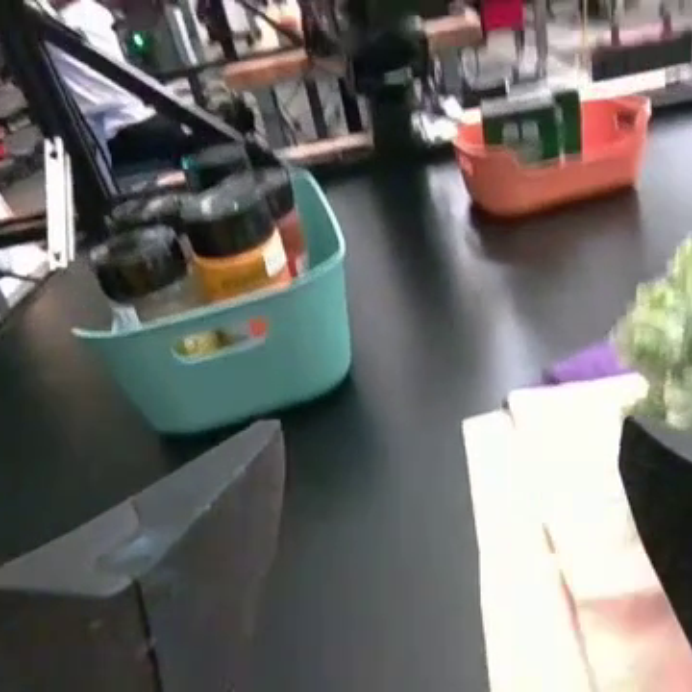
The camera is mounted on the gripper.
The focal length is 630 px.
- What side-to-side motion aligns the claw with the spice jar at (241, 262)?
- Relative to the jaws, the side-to-side position of the spice jar at (241, 262) is 8.8 centimetres left.
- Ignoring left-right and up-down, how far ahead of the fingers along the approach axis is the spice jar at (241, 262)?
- In the gripper's forward direction, the gap from the tips to the spice jar at (241, 262) measures 23.2 centimetres.
